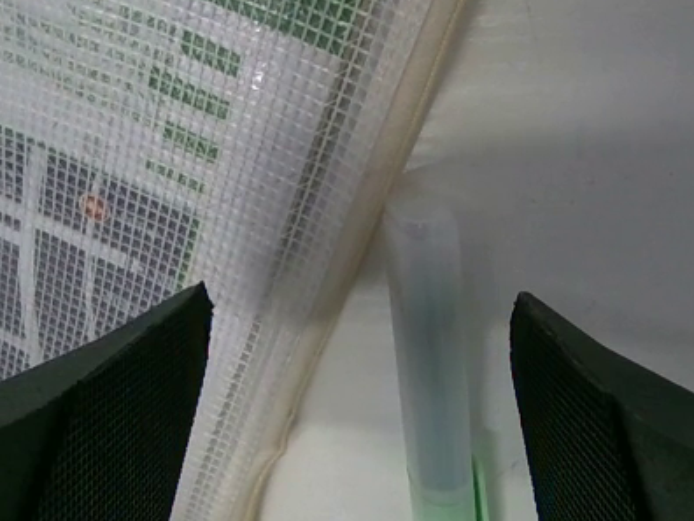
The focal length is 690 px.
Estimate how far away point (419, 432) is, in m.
0.167
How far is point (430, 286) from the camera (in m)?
0.152
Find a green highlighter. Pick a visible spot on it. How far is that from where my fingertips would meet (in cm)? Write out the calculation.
Where the fingertips would meet: at (355, 302), depth ≈ 14.9 cm
Green highlighter: at (423, 237), depth ≈ 14.8 cm
Ahead = object depth − fingertip depth = 14.8 − 14.9 = -0.1 cm
Right of the fingertips ≈ 1.5 cm
Down from the fingertips ≈ -1.4 cm
Straight-line distance = √(ahead² + right² + down²) = √((-0.1)² + 1.5² + (-1.4)²) = 2.1 cm
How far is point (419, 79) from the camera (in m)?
0.137
